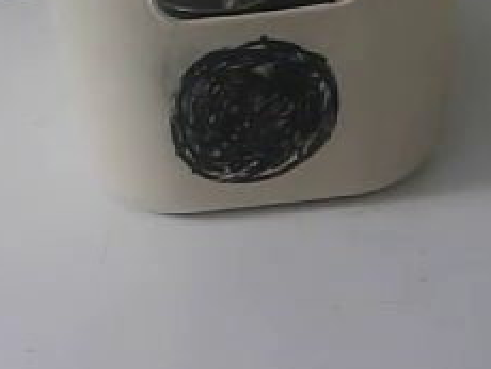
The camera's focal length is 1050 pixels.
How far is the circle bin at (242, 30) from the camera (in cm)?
40.9
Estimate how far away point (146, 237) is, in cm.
44.6
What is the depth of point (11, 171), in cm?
50.6
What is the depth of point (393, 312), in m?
0.387
